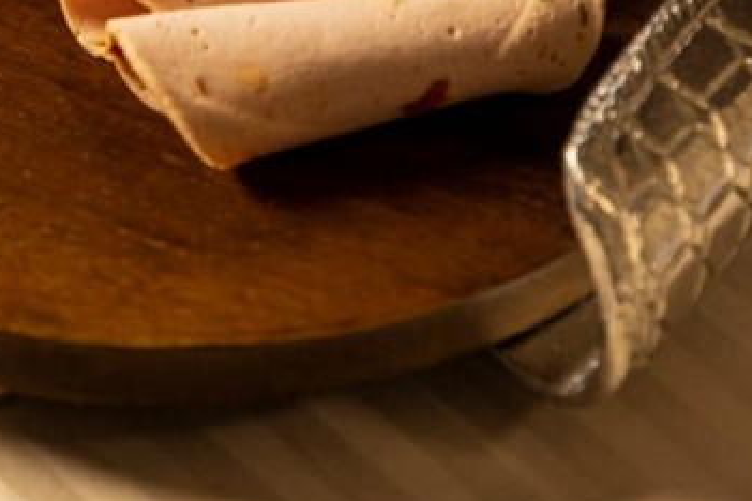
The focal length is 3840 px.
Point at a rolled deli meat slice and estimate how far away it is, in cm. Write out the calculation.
Pixel: (356, 58)
Edge pixels: (129, 88), (605, 20)
Size in pixels = √((605 − 129)² + (88 − 20)²) = 481 px
Physical size ≈ 8.1 cm
Distance = focal length × physical size ÷ size in pixels = 3840 × 8.1 ÷ 481 = 64.7 cm
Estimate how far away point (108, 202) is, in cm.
65.0
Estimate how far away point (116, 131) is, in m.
0.66
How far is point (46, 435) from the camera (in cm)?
65.9
